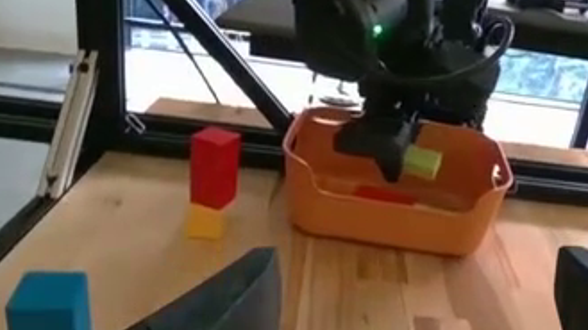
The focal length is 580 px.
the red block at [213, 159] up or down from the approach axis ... down
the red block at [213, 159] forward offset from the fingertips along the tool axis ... 13.8 in
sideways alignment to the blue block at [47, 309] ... 6.4 in left
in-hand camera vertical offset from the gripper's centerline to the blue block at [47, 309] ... 4.0 in down
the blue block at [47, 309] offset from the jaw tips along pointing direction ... 5.4 in
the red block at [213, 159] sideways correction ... 5.5 in left
